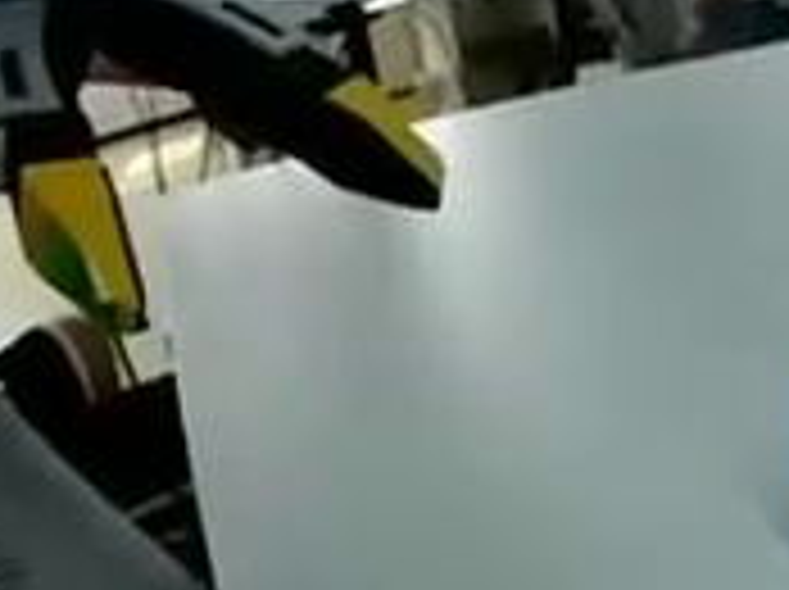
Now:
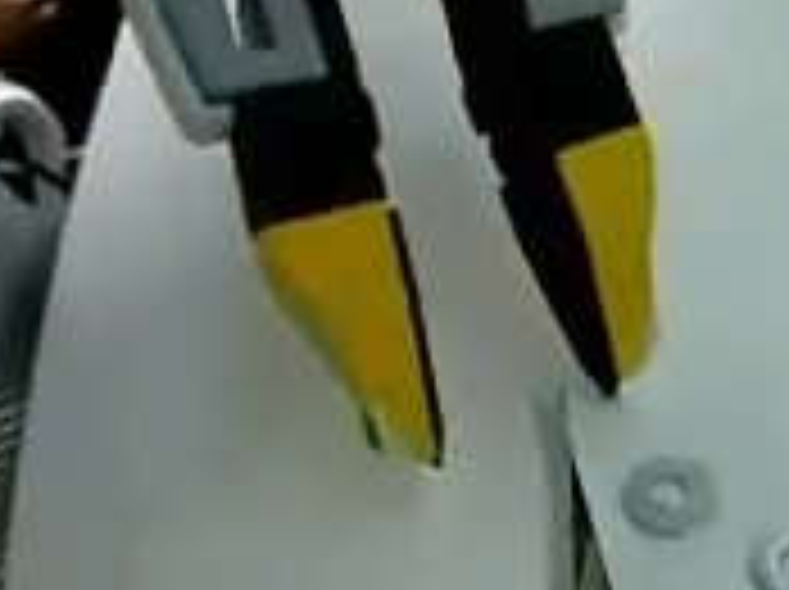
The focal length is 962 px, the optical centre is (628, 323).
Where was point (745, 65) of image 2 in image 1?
[668, 410]
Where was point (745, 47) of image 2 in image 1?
[665, 398]
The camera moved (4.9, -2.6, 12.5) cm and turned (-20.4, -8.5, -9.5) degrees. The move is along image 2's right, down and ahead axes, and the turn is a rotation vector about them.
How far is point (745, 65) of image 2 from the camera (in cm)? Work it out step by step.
Same point in image 1: (668, 410)
Lens distortion: too large to triangulate
Estimated depth ≈ 26.6 cm
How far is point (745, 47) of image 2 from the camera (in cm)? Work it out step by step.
Same point in image 1: (665, 398)
Lens distortion: too large to triangulate
Estimated depth ≈ 27.2 cm
